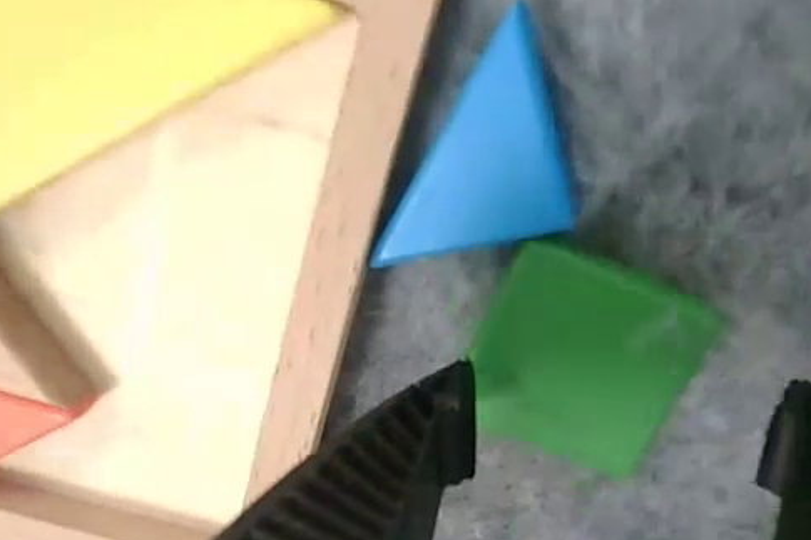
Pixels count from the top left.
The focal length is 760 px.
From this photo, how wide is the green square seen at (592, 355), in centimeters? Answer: About 3.4 centimeters
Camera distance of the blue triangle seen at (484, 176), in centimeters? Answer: About 11.4 centimeters
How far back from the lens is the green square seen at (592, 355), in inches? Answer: About 4.9 inches
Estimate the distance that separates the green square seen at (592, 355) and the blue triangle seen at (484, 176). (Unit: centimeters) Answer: About 3.5 centimeters
